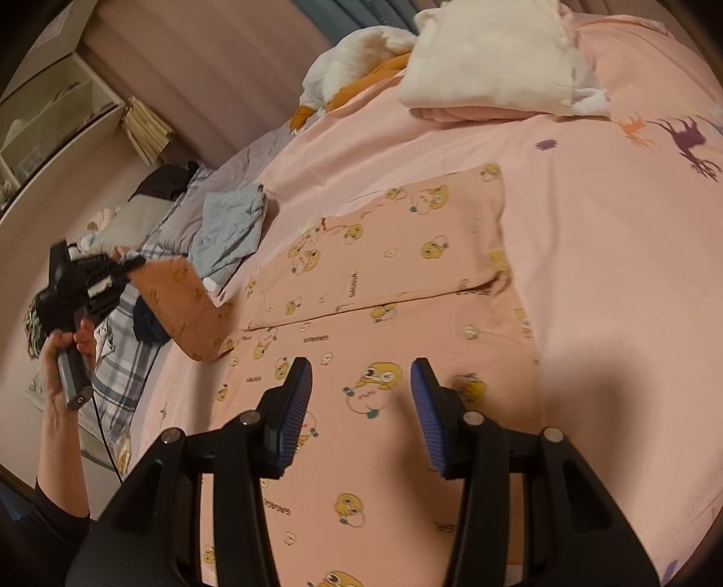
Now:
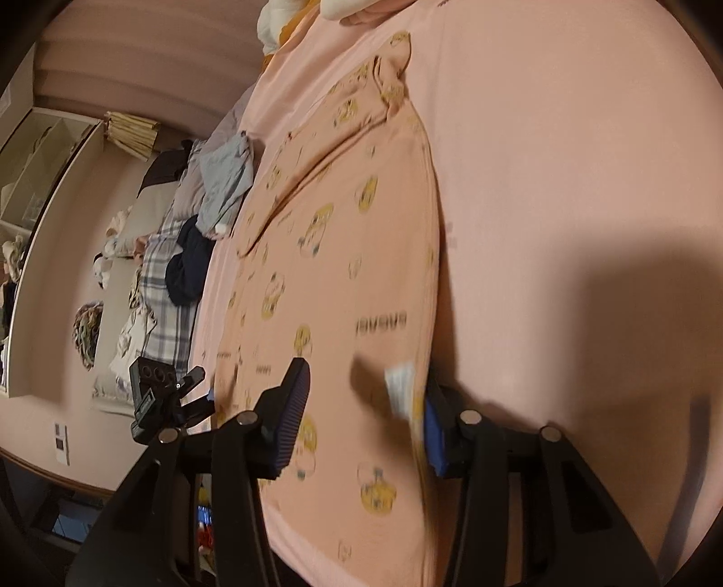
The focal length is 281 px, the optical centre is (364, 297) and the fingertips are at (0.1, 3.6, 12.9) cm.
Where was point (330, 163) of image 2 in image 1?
[395, 302]
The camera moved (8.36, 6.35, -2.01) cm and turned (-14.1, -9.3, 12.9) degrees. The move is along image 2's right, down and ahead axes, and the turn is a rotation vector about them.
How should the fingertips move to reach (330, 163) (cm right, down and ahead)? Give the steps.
In image 1: (395, 302)
Lens distortion: small
Without the rotation = (395, 302) rotated by (14.1, 9.3, -12.9) degrees = (436, 218)
Parallax in x = 436 - 330 = 106 px
Pixels from centre = 436 - 364 = 72 px
Depth = (focal length × move right - pixels from centre × move ahead) / parallax = (281 × 8.36 - 72 × (-2.01)) / 106 = (2349.16 - (-144.72)) / 106 = 2493.88 / 106 = 23.5 cm
Right of the camera ≈ -3.2 cm
Down from the camera ≈ -12.3 cm
From the fingertips = (right, down, depth) - fingertips = (-3.2, -12.3, 23.5) - (0.1, 3.6, 12.9) = (-3.3, -15.9, 10.6) cm
Between the fingers? no
